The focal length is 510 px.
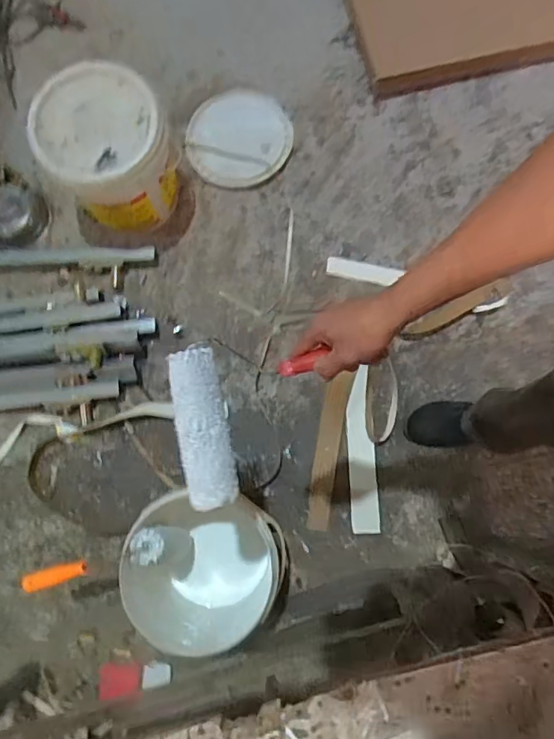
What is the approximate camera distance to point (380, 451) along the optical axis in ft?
4.08

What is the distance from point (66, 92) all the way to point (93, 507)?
92.6 cm

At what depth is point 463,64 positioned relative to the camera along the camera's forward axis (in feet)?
4.44

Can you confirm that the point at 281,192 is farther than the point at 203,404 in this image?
Yes

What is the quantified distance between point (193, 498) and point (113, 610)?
66.0 cm

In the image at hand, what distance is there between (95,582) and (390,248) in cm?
108.8

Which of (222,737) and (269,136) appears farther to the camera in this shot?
(269,136)

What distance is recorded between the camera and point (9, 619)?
116.5 cm

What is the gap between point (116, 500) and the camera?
121.3 cm

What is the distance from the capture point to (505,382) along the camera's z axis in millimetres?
1295

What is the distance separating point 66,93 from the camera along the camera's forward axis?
1086 millimetres

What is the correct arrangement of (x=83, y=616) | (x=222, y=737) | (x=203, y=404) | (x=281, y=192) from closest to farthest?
(x=222, y=737)
(x=203, y=404)
(x=83, y=616)
(x=281, y=192)

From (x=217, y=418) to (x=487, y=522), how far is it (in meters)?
0.82

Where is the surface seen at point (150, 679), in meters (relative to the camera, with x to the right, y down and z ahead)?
(-0.264, 0.647, 1.063)

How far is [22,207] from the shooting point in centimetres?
134.1

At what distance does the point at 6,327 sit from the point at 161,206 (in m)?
0.47

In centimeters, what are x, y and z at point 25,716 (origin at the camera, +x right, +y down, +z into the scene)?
(-56.0, 77.0, 113.2)

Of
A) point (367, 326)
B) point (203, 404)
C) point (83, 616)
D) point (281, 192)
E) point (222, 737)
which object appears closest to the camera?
point (222, 737)

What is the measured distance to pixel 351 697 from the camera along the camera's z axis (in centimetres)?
35.5

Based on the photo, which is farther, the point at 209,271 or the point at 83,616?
the point at 209,271

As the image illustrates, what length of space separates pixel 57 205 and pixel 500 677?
4.422 feet

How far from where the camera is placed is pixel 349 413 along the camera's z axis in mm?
1265

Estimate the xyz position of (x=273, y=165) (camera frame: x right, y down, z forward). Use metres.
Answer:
(-0.009, -0.550, 1.372)
